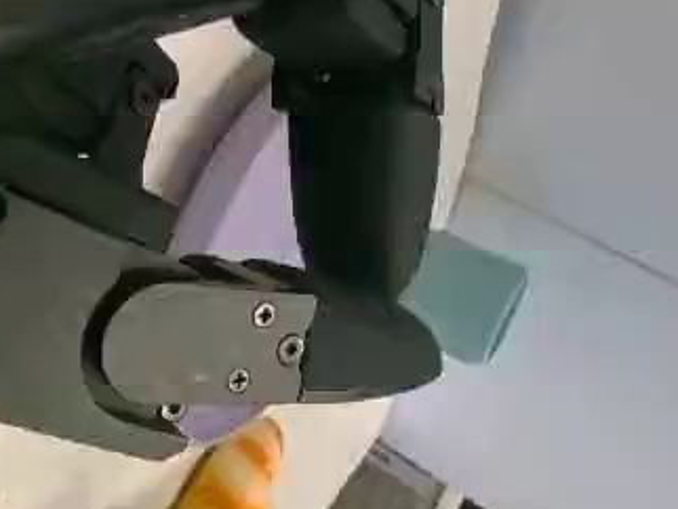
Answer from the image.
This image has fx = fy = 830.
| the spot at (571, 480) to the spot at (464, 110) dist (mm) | 371 |
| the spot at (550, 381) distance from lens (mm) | 726 |
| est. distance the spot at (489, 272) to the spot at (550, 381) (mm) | 209 |
